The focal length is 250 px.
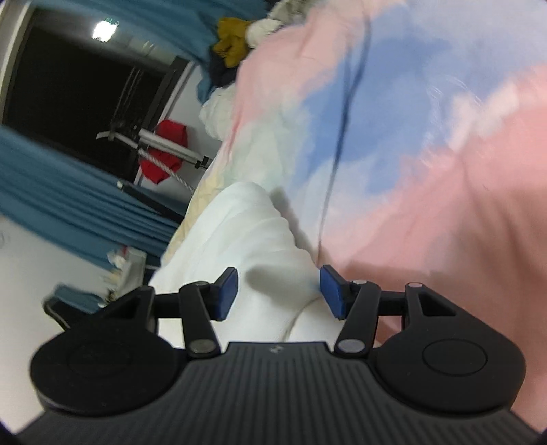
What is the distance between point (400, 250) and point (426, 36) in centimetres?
22.2

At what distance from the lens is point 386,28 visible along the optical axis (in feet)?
0.781

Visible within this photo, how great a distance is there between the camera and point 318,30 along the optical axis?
0.351 metres

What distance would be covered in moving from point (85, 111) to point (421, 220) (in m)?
2.121

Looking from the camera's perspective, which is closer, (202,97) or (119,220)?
(202,97)

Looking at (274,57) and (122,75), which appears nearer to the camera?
(274,57)

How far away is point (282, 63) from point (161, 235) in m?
1.822

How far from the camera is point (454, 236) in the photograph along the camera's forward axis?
0.132 metres

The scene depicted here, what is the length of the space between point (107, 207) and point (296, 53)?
1848mm

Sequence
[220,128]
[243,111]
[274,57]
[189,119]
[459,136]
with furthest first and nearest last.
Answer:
1. [189,119]
2. [220,128]
3. [243,111]
4. [274,57]
5. [459,136]

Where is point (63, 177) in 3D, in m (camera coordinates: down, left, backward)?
(-0.292, 1.621, -1.400)

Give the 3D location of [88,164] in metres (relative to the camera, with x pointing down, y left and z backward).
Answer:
(-0.391, 1.450, -1.524)

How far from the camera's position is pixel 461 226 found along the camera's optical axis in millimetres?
130

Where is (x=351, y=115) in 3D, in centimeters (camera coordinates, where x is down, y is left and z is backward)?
(-10.3, -7.4, -24.2)

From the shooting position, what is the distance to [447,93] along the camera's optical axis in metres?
0.160

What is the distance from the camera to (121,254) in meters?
1.803

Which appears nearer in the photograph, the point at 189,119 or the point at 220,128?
the point at 220,128

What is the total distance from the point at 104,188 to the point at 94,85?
30.61 inches

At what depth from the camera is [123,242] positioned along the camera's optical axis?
6.008ft

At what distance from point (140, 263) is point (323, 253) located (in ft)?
6.235

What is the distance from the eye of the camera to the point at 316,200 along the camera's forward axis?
0.790 feet

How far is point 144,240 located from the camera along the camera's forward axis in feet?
6.153

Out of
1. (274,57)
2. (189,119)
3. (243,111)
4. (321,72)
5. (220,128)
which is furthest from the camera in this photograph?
(189,119)
